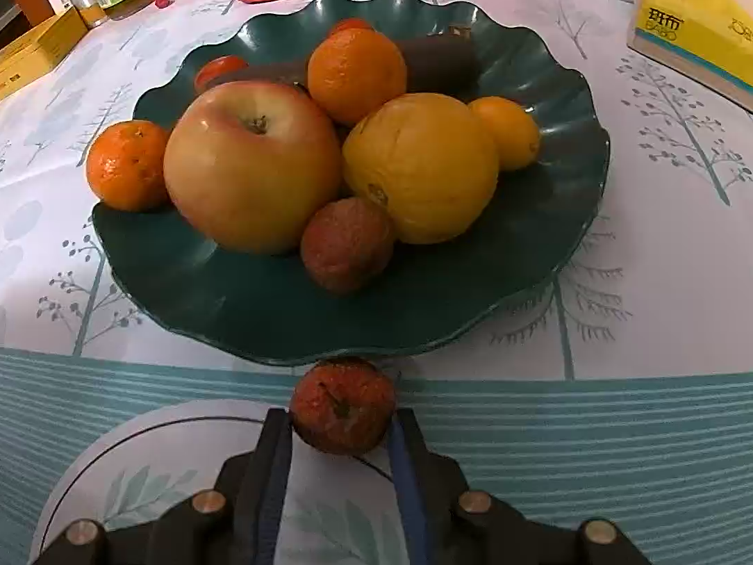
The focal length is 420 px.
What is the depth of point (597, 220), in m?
0.15
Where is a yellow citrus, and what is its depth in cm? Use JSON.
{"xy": [421, 165], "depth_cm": 12.3}
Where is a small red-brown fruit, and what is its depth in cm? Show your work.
Pixel: (349, 244)
Edges: (307, 273), (387, 214)
Size in pixels = √((387 - 307)² + (273 - 214)²) = 99 px
Actual size ≈ 3.2 cm
Depth = focal length · actual size / size in pixels = 420 · 3.2 / 99 = 13.6 cm
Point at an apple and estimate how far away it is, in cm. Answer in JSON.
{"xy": [251, 165], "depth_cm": 12.3}
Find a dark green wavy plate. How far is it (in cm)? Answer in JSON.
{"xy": [559, 263], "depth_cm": 12.3}
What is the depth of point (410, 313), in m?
0.14
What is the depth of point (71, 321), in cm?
18.1
